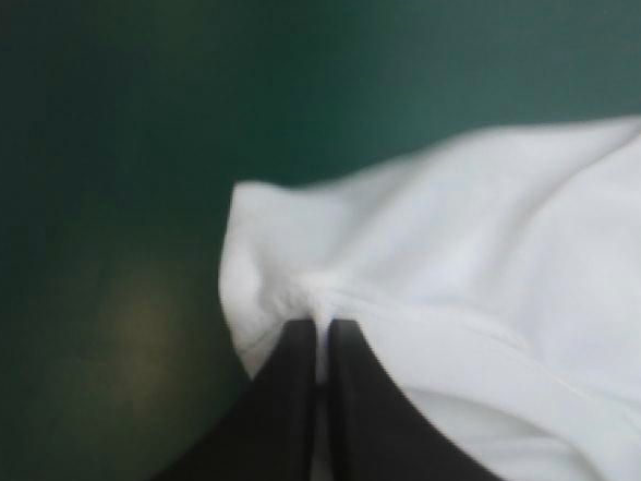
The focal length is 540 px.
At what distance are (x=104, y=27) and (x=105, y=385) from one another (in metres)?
0.18

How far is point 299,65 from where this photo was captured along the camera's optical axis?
26.9 centimetres

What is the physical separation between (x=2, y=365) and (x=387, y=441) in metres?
0.27

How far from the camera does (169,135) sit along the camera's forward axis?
0.899 ft

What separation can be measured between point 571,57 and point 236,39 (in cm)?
16.5

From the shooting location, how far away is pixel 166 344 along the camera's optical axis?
272 millimetres

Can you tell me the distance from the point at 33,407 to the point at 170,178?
0.13 meters

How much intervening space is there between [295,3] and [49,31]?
0.426 ft

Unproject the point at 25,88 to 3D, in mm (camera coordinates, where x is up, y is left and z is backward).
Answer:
(79, 154, -281)

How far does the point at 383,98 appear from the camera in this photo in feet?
0.87

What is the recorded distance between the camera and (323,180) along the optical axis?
0.27 metres

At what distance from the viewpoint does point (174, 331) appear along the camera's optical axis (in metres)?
0.27

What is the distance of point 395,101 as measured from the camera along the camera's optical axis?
265 mm

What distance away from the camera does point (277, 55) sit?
0.27m

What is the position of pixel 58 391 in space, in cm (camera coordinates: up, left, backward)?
(-7.5, 13.0, -27.4)

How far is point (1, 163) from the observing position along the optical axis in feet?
0.92

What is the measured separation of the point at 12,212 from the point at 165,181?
0.266ft

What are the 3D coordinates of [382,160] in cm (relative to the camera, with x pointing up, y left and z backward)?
(3.9, -3.0, -26.5)
